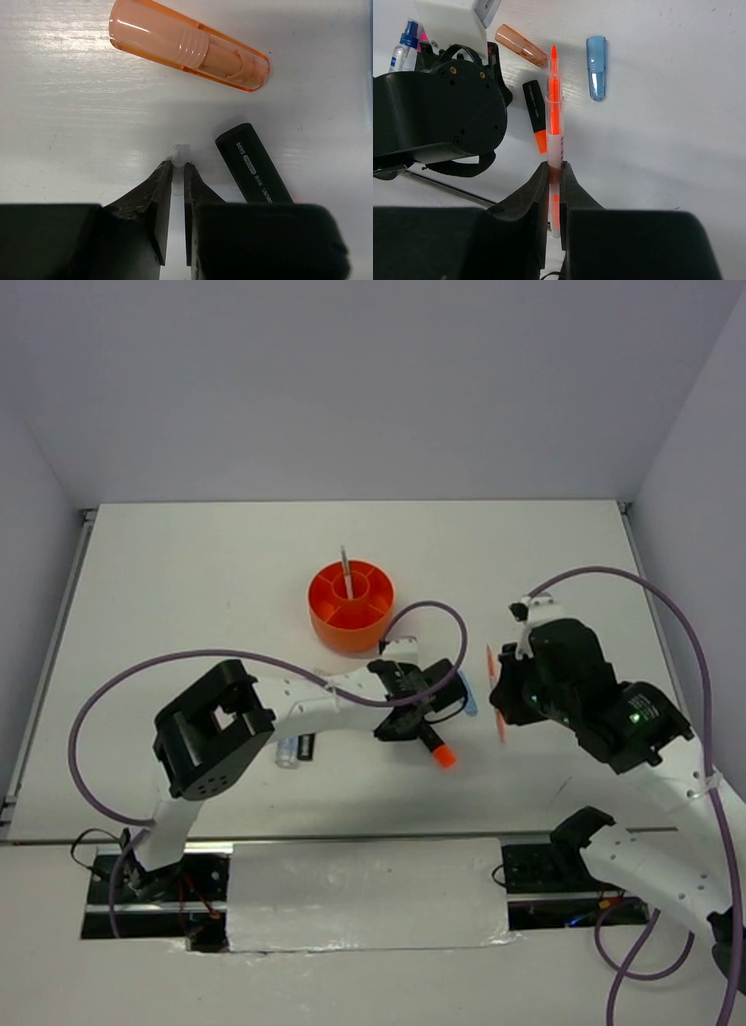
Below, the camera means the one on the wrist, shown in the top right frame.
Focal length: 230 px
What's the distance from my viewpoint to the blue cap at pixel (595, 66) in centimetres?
30.5 cm
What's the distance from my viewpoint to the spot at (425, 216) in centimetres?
3.4 cm
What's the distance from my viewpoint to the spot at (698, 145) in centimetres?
30.3 cm
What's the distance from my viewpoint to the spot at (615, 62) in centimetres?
31.3 cm
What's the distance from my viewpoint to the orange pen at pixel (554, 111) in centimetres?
11.6 cm
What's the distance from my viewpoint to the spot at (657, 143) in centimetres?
31.2 cm
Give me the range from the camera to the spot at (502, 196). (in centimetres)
36.2 cm
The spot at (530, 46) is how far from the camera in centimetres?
32.2 cm
